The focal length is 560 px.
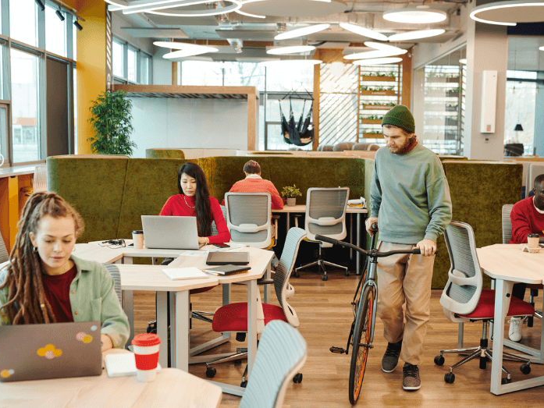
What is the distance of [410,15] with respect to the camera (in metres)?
8.10

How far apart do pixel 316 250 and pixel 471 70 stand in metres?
5.11

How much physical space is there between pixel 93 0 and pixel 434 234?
11.1 meters

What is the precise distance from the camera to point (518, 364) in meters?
3.90

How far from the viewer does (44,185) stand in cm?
811

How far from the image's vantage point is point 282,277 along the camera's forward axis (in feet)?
10.9

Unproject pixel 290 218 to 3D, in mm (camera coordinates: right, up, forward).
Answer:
(246, -182, 7216)

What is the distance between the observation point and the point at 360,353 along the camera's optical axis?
3201 mm

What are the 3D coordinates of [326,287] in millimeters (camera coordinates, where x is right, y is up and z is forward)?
(607, -925, 6136)

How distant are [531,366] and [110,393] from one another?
3.25m

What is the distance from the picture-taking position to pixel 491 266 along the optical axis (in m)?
3.44

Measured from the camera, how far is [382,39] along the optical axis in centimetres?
926

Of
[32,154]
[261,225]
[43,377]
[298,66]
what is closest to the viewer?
[43,377]

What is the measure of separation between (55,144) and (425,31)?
7.41 meters

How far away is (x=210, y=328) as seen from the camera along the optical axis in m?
4.66

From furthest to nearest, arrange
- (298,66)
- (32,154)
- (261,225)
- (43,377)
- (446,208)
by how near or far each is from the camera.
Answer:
(298,66)
(32,154)
(261,225)
(446,208)
(43,377)

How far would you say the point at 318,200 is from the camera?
6.41 meters

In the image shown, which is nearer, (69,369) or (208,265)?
(69,369)

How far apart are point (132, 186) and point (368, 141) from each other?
10.4 meters

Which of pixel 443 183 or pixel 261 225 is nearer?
pixel 443 183

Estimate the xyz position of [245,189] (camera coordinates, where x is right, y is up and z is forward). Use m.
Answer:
(-0.30, 0.17, 6.27)

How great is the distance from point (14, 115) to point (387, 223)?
8137 millimetres

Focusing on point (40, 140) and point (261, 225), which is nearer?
point (261, 225)
